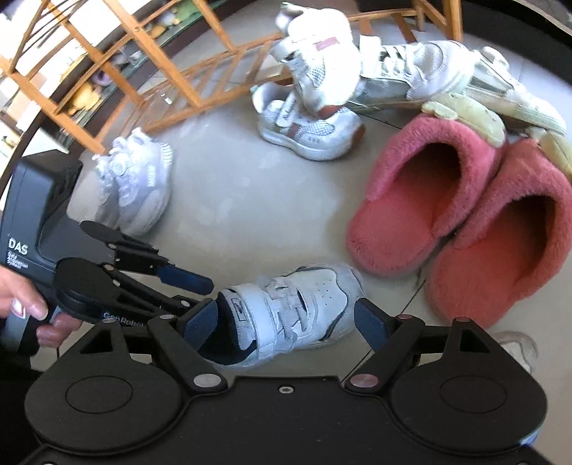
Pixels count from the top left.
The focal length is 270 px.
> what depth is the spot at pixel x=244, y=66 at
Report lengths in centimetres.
48.5
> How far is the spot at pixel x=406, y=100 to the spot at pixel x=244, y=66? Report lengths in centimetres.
40.4
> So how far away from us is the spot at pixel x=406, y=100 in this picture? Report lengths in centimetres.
23.7
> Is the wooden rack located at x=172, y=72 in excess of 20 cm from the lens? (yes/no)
Yes.
